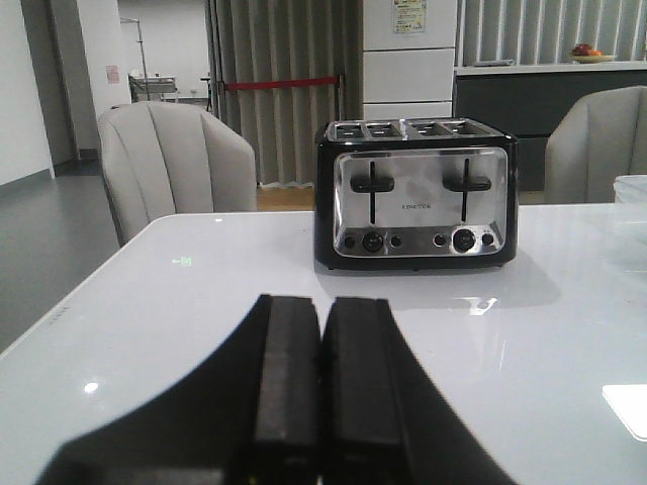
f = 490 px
<question>Which of the spot at pixel (368, 271) and the spot at pixel (362, 460) is at the greater distance from the camera? Answer in a sentence.</question>
<answer>Of the pair the spot at pixel (368, 271) and the spot at pixel (362, 460), the one farther out is the spot at pixel (368, 271).</answer>
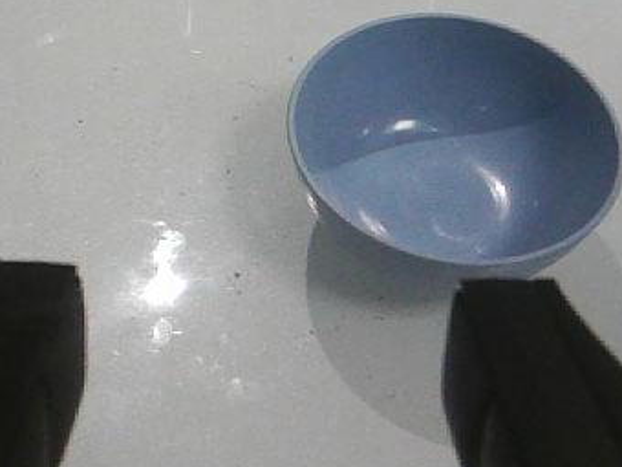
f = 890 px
<question>Which of the spot at pixel (438, 447) and the spot at pixel (35, 323) is at the greater distance from the camera? Answer in a sentence.</question>
<answer>Of the pair the spot at pixel (438, 447) and the spot at pixel (35, 323), the one farther out is the spot at pixel (438, 447).</answer>
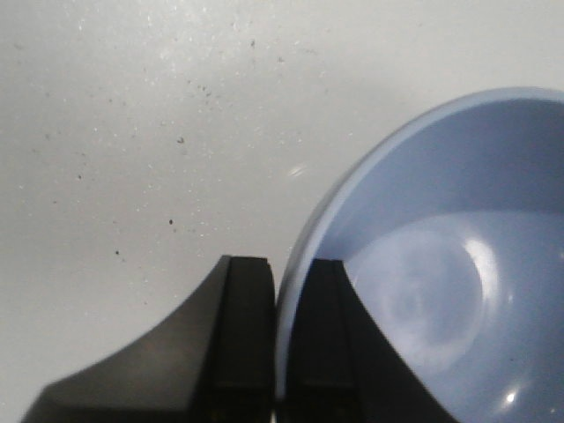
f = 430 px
<question>Which of the spot at pixel (315, 231) and the spot at pixel (345, 247) is at the greater distance from the camera? Answer in a sentence.</question>
<answer>Of the pair the spot at pixel (315, 231) and the spot at pixel (345, 247), the one farther out is the spot at pixel (345, 247).</answer>
